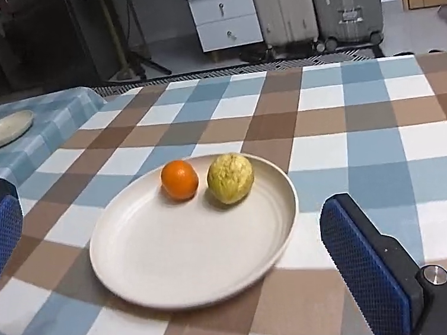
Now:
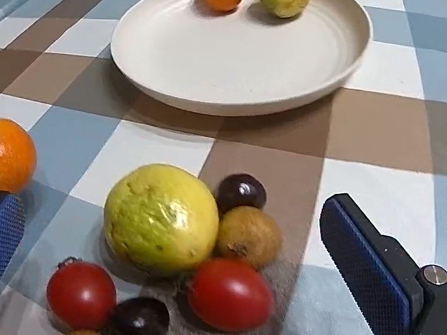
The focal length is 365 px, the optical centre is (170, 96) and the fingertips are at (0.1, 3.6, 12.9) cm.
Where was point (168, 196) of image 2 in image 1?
out of view
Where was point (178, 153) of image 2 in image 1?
out of view
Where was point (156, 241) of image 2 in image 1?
out of view
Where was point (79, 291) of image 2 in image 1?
out of view
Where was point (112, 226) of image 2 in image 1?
out of view
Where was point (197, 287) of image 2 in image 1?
out of view
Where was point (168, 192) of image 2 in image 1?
out of view
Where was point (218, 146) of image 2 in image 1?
[169, 330]
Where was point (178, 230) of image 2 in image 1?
out of view
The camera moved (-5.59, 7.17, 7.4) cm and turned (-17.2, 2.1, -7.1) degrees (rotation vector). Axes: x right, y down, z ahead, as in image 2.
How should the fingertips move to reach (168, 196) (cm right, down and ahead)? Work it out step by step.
In image 1: out of view, so can't triangulate
Depth ≈ 13.7 cm
Right of the camera = (x − centre x) × depth ÷ focal length = (168 − 170) × 13.7 ÷ 365 = -0.1 cm
Down from the camera = (y − centre y) × depth ÷ focal length = (196 − 96) × 13.7 ÷ 365 = 3.8 cm
From the fingertips = (right, down, depth) − fingertips = (-0.1, 3.8, 13.7) − (0.1, 3.6, 12.9) = (-0.2, 0.2, 0.8) cm
Between the fingers? maybe
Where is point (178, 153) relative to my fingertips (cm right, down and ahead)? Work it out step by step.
In image 1: out of view, so can't triangulate
Depth ≈ 21.5 cm
Right of the camera = (x − centre x) × depth ÷ focal length = (178 − 170) × 21.5 ÷ 365 = 0.5 cm
Down from the camera = (y − centre y) × depth ÷ focal length = (153 − 96) × 21.5 ÷ 365 = 3.4 cm
From the fingertips = (right, down, depth) − fingertips = (0.5, 3.4, 21.5) − (0.1, 3.6, 12.9) = (0.4, -0.2, 8.6) cm
Between the fingers? no
